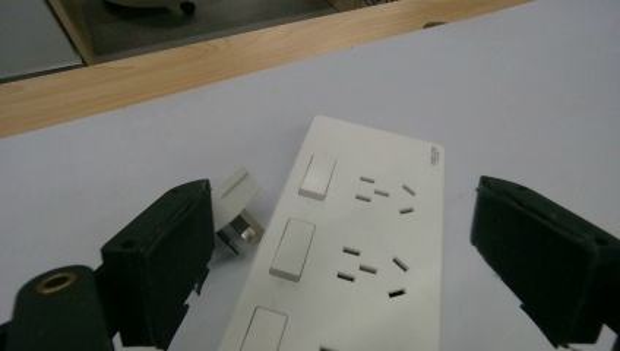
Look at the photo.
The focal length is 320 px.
Compared with the small white plug seen at (237,209), is the surface at (164,28) closer to the camera?
Nope.

Estimate the distance from the camera to the strip seen at (366,247).
From the viewpoint of this photo, the strip seen at (366,247) is 0.151 m away.

What is the Euclidean distance between the small white plug seen at (237,209) and the strip seen at (366,247)?
The small white plug seen at (237,209) and the strip seen at (366,247) are 0.064 m apart.

